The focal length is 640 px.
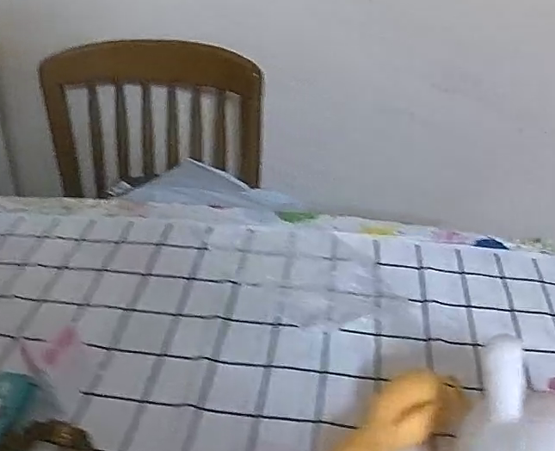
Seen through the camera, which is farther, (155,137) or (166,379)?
(155,137)

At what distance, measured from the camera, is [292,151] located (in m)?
1.31

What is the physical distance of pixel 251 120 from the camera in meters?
1.10

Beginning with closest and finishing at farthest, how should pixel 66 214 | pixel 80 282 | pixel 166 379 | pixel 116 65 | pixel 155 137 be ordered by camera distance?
1. pixel 166 379
2. pixel 80 282
3. pixel 66 214
4. pixel 116 65
5. pixel 155 137

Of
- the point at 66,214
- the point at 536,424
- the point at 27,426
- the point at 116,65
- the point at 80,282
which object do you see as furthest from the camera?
the point at 116,65

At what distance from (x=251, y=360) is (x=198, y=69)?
77.0 centimetres

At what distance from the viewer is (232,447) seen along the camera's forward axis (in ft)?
1.22

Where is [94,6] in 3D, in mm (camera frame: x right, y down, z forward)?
(-339, -441, 1180)

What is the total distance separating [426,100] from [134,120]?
1.913 feet

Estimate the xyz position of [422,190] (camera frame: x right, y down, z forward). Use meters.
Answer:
(0.310, -0.078, 1.340)

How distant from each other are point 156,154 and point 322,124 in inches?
13.31

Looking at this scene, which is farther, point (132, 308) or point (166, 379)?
point (132, 308)

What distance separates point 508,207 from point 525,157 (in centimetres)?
12.0

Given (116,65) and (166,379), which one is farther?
(116,65)

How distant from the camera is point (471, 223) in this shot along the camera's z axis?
4.489ft

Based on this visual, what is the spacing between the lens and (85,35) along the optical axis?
1.21 meters

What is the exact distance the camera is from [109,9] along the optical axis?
1181 millimetres

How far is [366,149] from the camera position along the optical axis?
1.31m

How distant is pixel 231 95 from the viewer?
44.98 inches

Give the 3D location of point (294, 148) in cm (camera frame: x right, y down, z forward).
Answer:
(3.8, -15.7, 131.1)

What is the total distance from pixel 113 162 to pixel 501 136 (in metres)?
0.81

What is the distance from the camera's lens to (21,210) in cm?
62.8

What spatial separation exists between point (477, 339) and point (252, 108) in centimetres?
70.5
